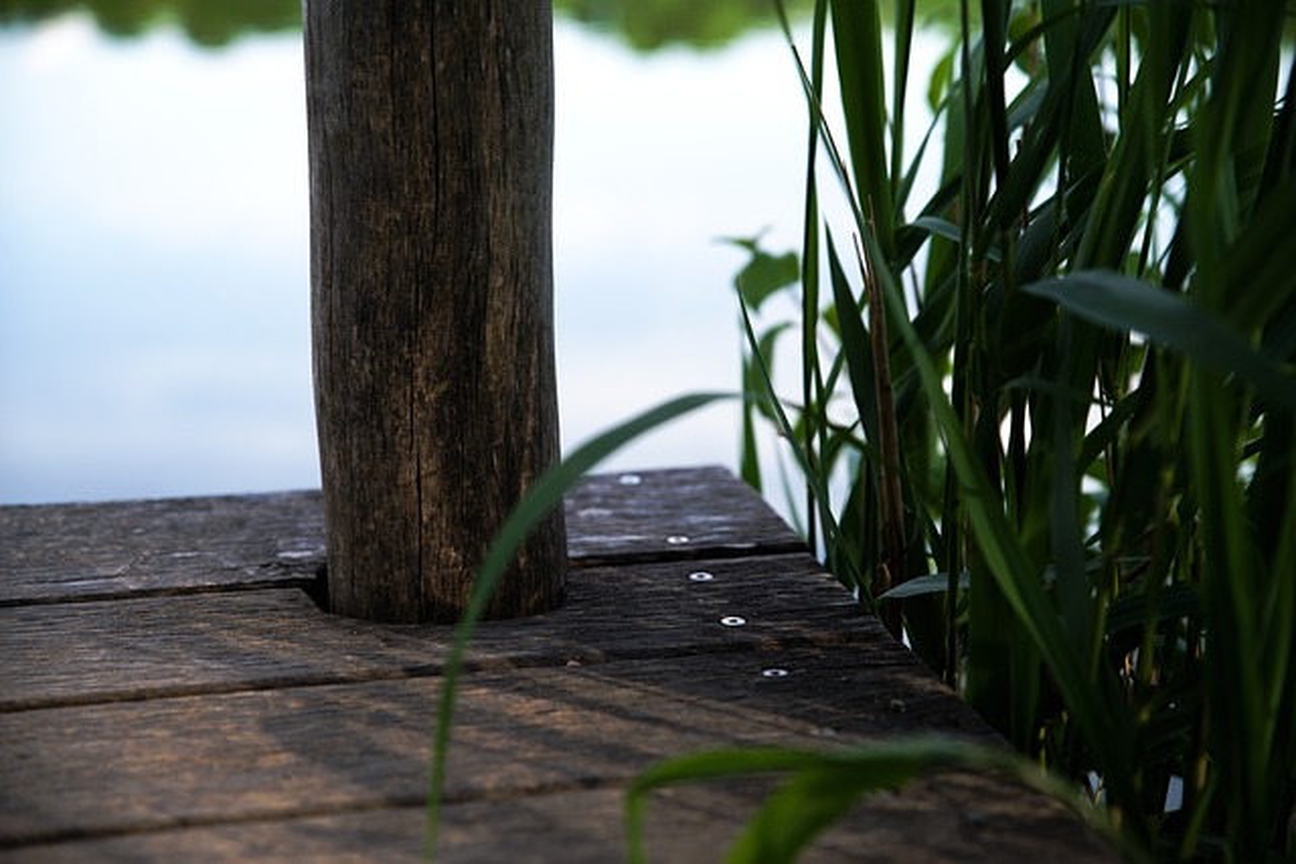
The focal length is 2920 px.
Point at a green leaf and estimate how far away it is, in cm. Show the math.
Pixel: (1169, 326)
Endpoints: (1037, 282), (1294, 385)
Apparent size = √((1294 − 1037)² + (385 − 282)²) = 277 px
True size ≈ 16.0 cm
Depth = focal length × true size / apparent size = 2920 × 16.0 / 277 = 168.7 cm
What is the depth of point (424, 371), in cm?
225.0
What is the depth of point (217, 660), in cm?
220.8
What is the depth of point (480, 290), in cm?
224.3
